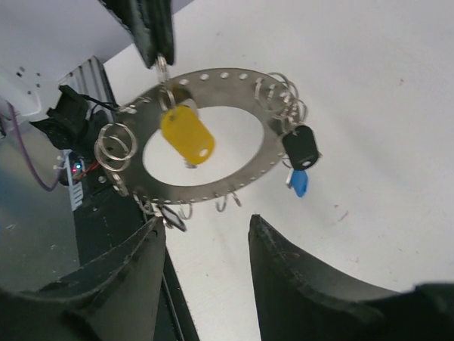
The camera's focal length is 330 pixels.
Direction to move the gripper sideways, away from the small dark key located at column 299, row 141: left.
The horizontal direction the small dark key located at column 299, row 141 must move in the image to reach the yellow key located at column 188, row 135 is left.
